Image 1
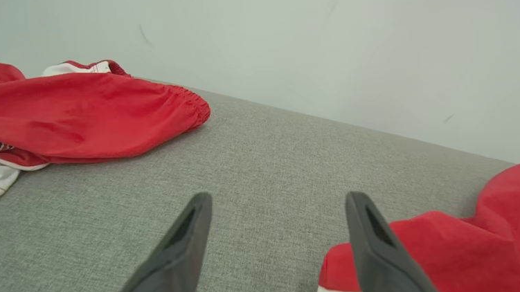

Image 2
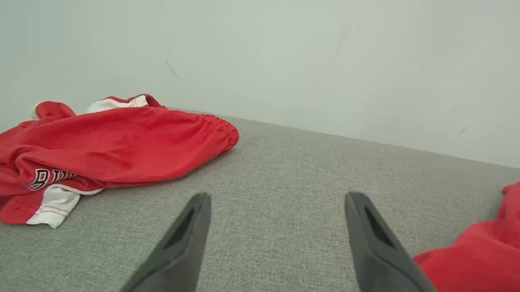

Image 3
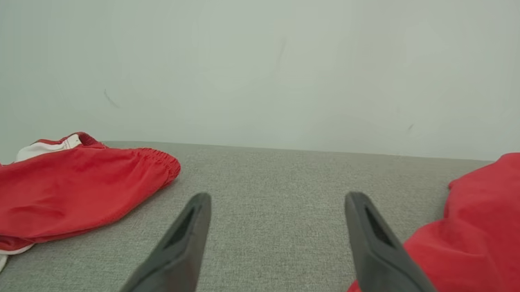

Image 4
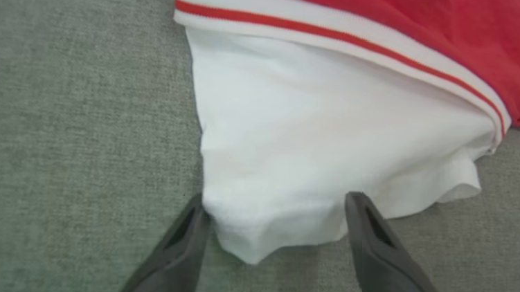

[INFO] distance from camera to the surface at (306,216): 4.3 in
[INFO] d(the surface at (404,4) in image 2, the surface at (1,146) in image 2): 22.7 in
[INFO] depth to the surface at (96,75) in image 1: 12.4 in
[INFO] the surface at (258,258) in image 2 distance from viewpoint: 9.2 in
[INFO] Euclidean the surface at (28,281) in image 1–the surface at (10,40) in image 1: 24.6 in
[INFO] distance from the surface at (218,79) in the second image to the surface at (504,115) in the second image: 20.6 in
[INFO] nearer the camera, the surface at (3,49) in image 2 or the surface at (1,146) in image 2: The surface at (1,146) in image 2
